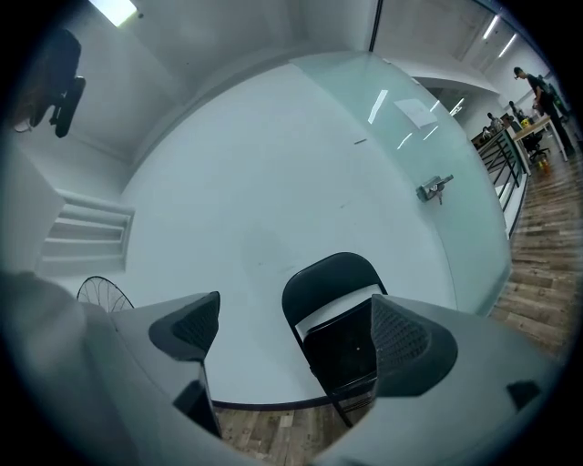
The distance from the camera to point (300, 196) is 0.669 m.
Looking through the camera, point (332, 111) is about 0.684 m away.
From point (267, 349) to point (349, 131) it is 1.310 m.
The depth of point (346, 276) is 0.570 m.
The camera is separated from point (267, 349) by 0.616 m.
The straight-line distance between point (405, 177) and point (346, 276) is 0.622 m.
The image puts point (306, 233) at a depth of 0.649 m.
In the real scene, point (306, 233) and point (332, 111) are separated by 0.779 m, point to point.
